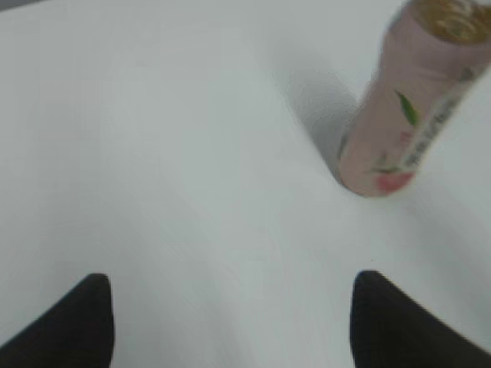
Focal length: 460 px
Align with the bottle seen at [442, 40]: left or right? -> Right
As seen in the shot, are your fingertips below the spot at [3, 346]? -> No
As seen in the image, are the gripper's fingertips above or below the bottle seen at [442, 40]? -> Below
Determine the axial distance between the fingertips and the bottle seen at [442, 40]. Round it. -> About 16 cm
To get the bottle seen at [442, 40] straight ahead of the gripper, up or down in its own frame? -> Up
